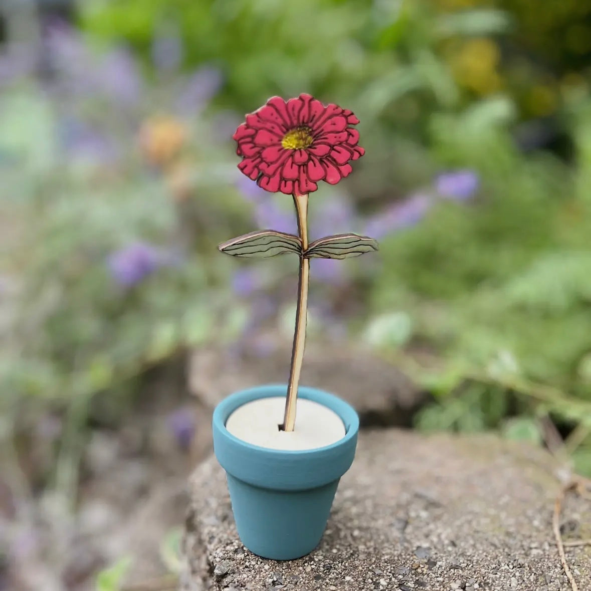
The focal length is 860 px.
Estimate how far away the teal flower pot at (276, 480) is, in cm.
31.5
